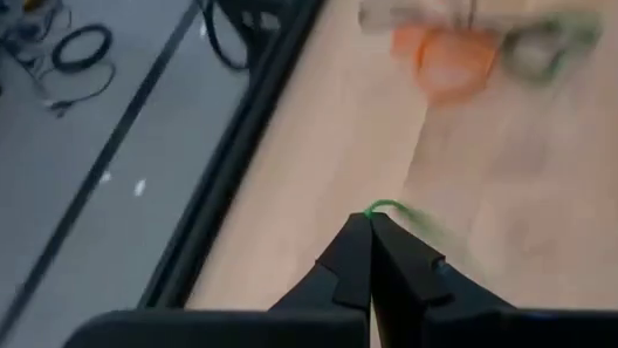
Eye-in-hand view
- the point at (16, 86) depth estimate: 74 in
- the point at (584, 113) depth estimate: 9 in
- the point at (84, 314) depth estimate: 50 in
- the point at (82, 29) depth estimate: 75 in
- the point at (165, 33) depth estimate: 68 in
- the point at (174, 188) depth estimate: 54 in
